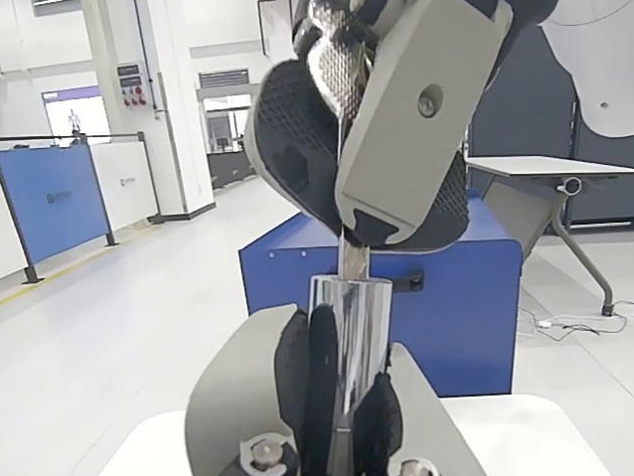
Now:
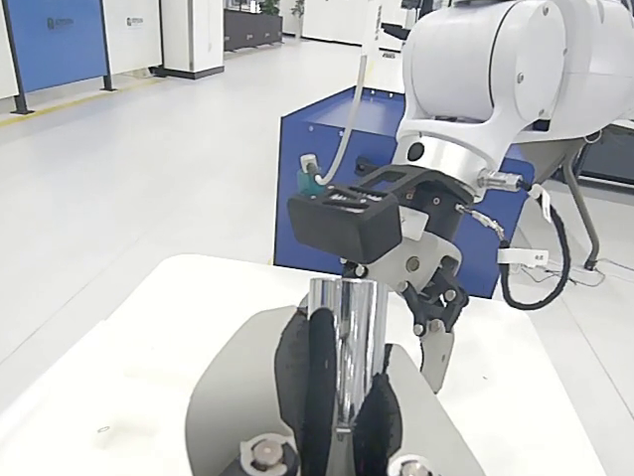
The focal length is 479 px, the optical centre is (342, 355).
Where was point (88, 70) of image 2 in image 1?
[91, 231]
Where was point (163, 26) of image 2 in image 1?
[154, 180]
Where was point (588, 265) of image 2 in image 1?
[606, 312]
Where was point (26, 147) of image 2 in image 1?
[39, 312]
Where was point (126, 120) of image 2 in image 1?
[131, 269]
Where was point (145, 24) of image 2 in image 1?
[138, 181]
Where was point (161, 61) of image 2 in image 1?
[157, 210]
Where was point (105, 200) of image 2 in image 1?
[113, 349]
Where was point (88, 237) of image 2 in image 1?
[98, 389]
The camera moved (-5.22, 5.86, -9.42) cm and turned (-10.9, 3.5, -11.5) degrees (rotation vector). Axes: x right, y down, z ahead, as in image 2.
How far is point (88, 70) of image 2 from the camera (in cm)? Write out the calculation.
In image 1: (91, 231)
Lens distortion: too large to triangulate
Depth ≈ 443.0 cm
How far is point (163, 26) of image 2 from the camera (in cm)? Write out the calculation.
In image 1: (154, 180)
Lens distortion: too large to triangulate
Depth ≈ 540.8 cm
